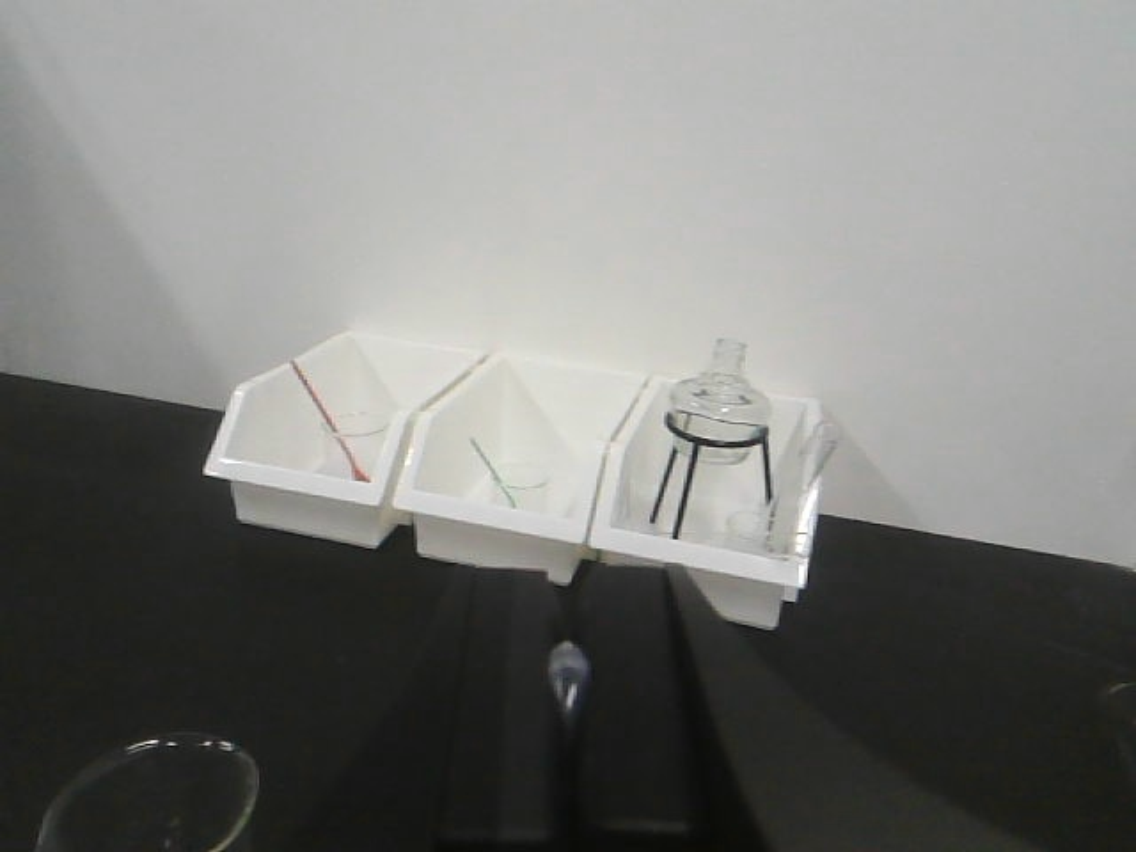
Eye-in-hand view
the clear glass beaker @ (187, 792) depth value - 359 millimetres
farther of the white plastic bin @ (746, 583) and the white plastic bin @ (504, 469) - The white plastic bin @ (504, 469)
